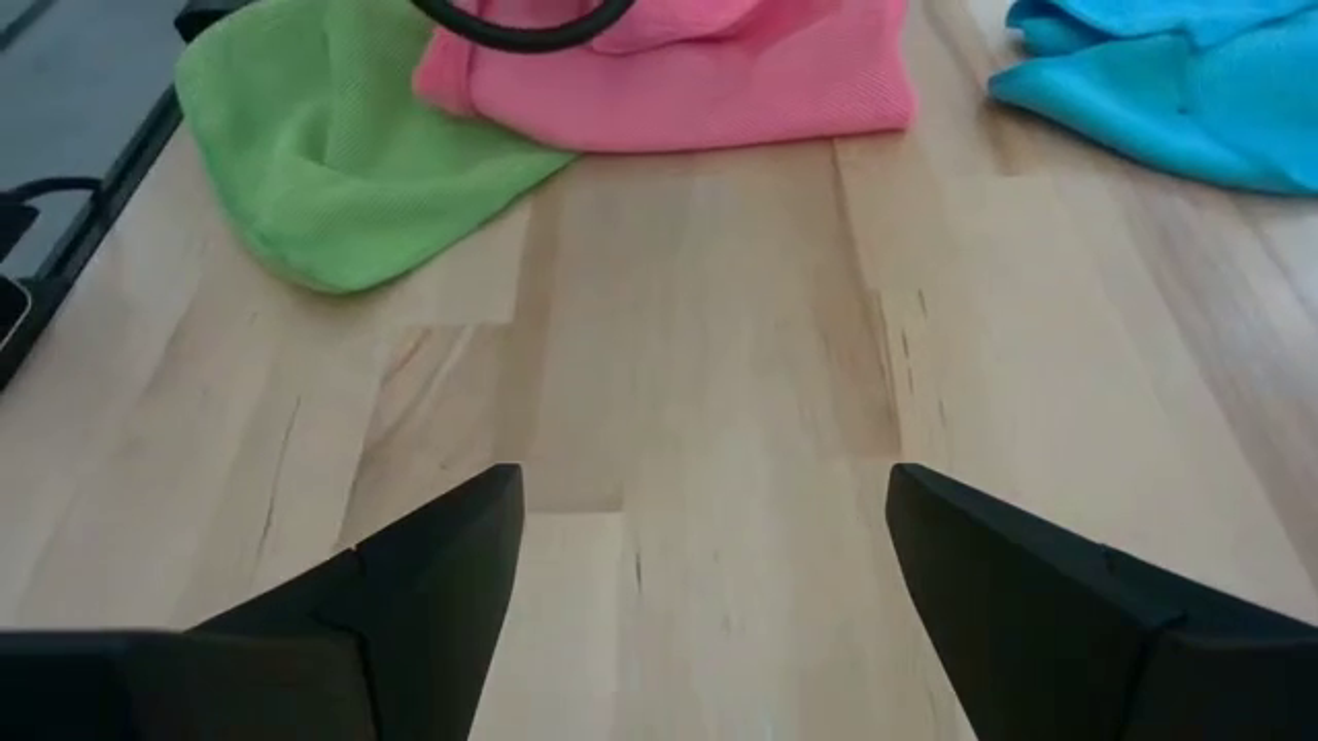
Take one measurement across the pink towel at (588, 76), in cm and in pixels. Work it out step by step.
Physical size: about 22.2 cm
Opposite edges: (414, 76), (905, 76)
Apparent size = 905 - 414 = 491 px
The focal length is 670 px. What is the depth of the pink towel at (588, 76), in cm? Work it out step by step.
Depth = focal length * physical size / apparent size = 670 * 22.2 / 491 = 30.3 cm
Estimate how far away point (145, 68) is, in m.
0.377
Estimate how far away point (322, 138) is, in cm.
31.3
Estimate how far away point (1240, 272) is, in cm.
25.9
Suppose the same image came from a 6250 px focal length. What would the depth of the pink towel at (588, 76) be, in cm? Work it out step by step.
Depth = focal length * physical size / apparent size = 6250 * 22.2 / 491 = 282.6 cm
